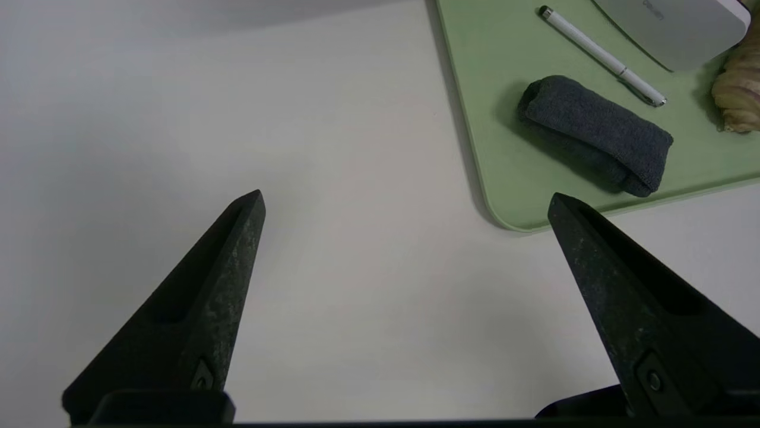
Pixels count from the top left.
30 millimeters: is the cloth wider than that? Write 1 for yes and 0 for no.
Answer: 1
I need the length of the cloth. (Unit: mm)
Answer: 125
